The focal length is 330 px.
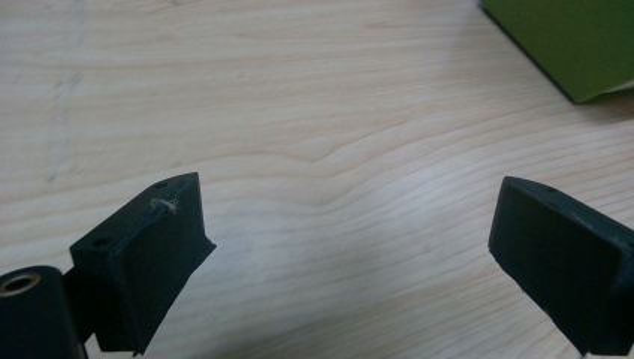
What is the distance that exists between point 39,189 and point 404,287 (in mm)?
168

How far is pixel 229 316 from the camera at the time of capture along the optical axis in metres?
0.124

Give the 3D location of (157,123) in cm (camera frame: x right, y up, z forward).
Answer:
(-8.5, 3.0, 17.2)

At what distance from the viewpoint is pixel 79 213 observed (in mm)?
141

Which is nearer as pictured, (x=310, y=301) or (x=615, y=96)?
(x=310, y=301)

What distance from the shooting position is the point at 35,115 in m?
0.169

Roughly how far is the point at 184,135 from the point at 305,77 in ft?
0.263

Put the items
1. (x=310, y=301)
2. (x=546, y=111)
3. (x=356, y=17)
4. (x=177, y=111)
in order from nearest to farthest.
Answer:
(x=310, y=301), (x=177, y=111), (x=546, y=111), (x=356, y=17)

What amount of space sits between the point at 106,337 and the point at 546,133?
8.80 inches

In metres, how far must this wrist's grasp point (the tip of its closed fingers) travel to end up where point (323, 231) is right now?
0.037

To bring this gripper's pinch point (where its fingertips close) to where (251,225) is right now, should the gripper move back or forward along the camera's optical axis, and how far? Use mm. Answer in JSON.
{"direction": "forward", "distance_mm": 32}

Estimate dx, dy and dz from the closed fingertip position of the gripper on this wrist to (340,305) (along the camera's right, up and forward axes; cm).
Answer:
(0.0, -4.3, 1.6)

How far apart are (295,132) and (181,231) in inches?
4.04

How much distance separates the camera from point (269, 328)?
12.3cm

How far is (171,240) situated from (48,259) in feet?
0.297

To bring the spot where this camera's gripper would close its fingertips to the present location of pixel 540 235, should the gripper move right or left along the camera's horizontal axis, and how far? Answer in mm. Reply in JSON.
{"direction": "right", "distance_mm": 38}

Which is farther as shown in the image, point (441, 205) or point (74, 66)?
point (74, 66)

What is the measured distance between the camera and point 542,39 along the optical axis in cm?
21.2

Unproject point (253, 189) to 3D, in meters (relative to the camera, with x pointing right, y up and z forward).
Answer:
(-0.030, -0.004, 0.155)

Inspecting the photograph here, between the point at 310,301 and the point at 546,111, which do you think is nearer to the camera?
the point at 310,301

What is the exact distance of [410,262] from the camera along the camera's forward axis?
14.1 cm

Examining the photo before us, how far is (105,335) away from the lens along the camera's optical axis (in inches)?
2.57

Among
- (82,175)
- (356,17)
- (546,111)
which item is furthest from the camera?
(356,17)

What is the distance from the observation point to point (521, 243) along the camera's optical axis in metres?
0.073

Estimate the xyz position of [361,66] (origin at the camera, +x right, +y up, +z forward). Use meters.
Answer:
(0.028, 0.073, 0.209)

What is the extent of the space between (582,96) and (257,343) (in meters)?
0.228

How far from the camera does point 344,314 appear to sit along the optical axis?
0.419ft
